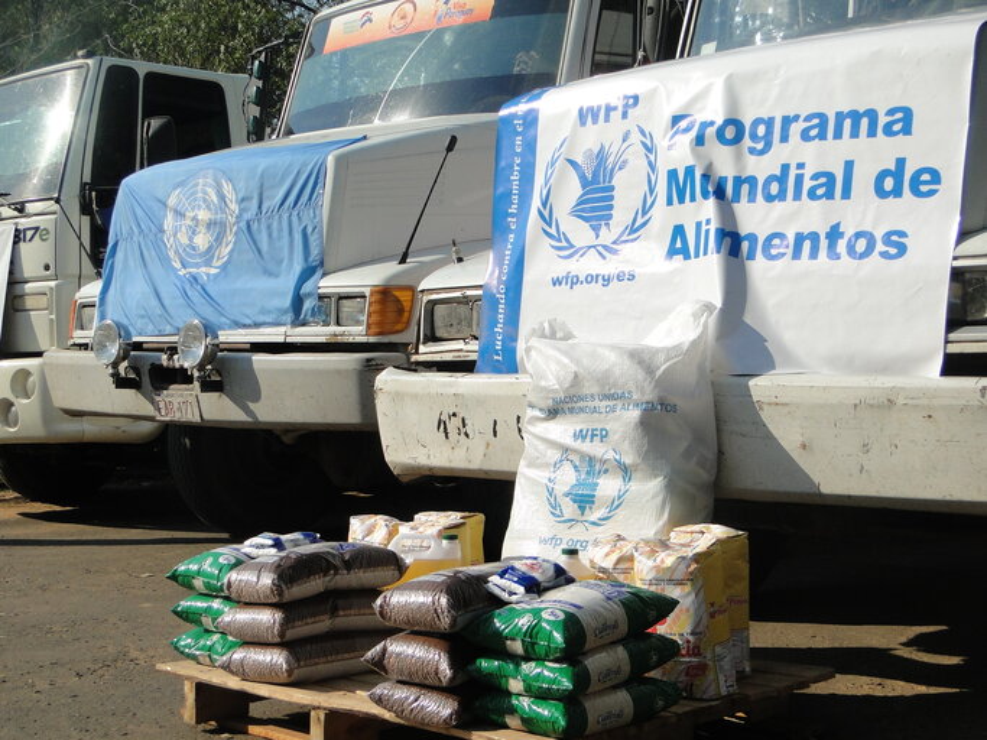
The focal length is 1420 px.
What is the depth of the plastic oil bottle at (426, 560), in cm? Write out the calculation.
Endpoints: (390, 585), (462, 562)
Actual span ≈ 22.7 cm
Span in pixels = sqrt((462 - 390)^2 + (585 - 562)^2) = 76 px
Depth = focal length * actual span / span in pixels = 1420 * 22.7 / 76 = 424.1 cm
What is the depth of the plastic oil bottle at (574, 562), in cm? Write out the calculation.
Endpoints: (563, 548), (588, 580)
Actual span ≈ 11.7 cm
Span in pixels = sqrt((588 - 563)^2 + (580 - 548)^2) = 41 px
Depth = focal length * actual span / span in pixels = 1420 * 11.7 / 41 = 405.2 cm
